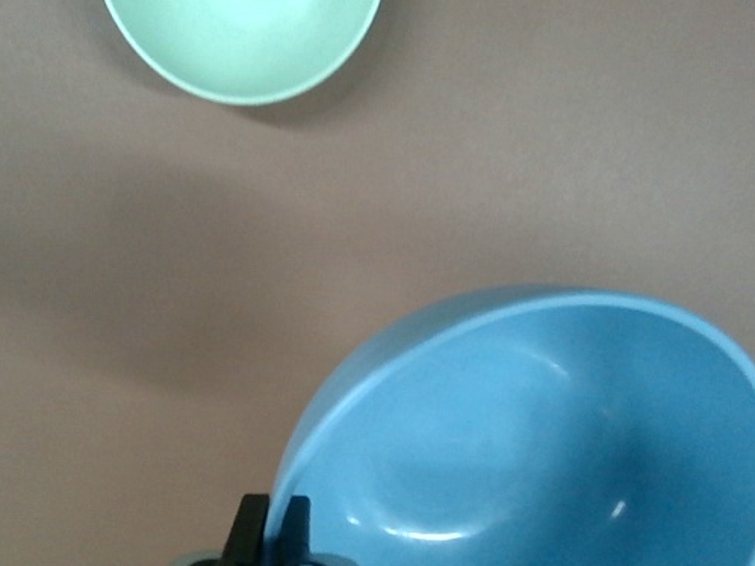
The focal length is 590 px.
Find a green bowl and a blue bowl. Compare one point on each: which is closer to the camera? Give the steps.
Green bowl: pixel (239, 31), depth ≈ 31.0 cm
Blue bowl: pixel (563, 454), depth ≈ 18.6 cm
Compare the depths: 18.6 < 31.0
Answer: blue bowl
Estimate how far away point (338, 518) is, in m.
0.185
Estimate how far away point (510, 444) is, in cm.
18.8
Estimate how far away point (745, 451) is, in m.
0.145
